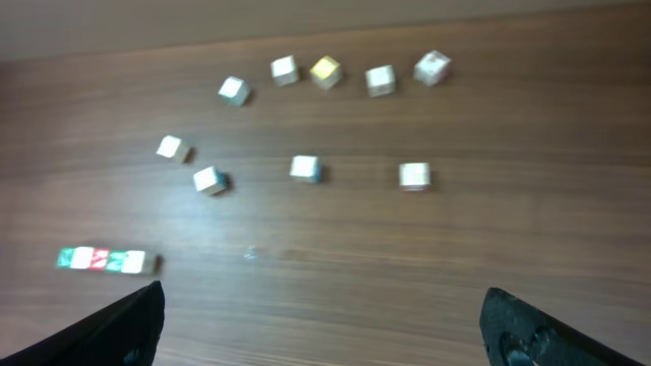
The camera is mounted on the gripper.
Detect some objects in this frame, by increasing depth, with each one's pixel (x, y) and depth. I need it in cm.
1. white cube: [413, 176]; 43.3 cm
2. white cube: [303, 168]; 46.3 cm
3. white cube: [135, 261]; 46.9 cm
4. white cube: [434, 65]; 47.5 cm
5. green cube: [116, 259]; 47.5 cm
6. white cube: [380, 80]; 48.4 cm
7. white cube: [209, 181]; 48.6 cm
8. green cube: [64, 259]; 49.1 cm
9. white cube: [327, 72]; 50.5 cm
10. white cube: [172, 147]; 51.6 cm
11. white cube: [285, 71]; 52.1 cm
12. white cube: [234, 90]; 52.9 cm

